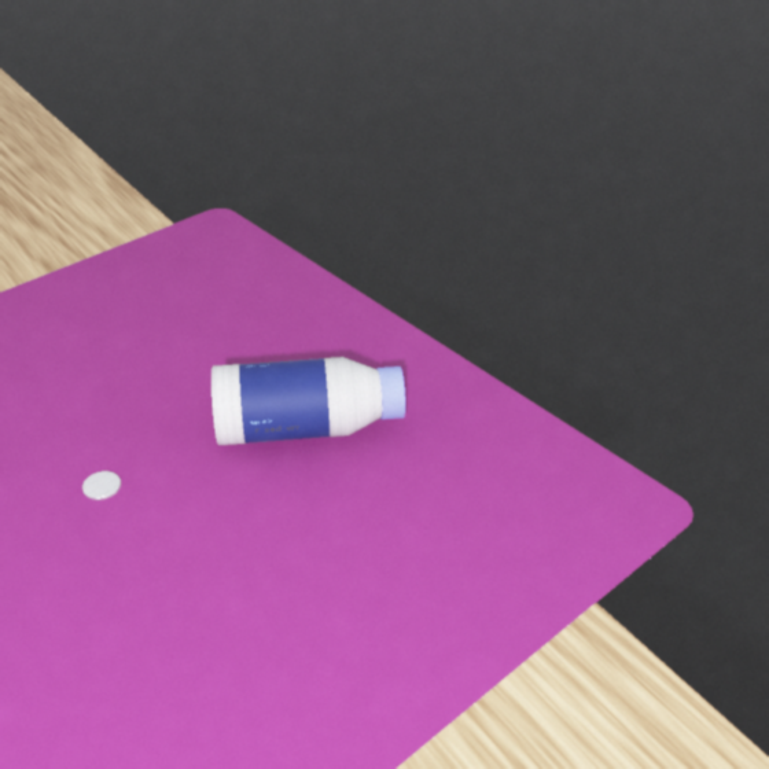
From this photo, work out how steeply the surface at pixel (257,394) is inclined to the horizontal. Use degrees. 39
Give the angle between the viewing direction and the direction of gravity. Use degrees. 51
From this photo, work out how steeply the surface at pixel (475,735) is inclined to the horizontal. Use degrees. 0
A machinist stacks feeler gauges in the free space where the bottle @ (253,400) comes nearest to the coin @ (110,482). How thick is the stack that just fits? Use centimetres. 5.7
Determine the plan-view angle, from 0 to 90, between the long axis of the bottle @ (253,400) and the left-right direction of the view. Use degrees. 7
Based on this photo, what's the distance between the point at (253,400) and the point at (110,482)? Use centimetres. 9.2
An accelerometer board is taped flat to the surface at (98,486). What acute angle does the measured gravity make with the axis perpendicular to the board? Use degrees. 0
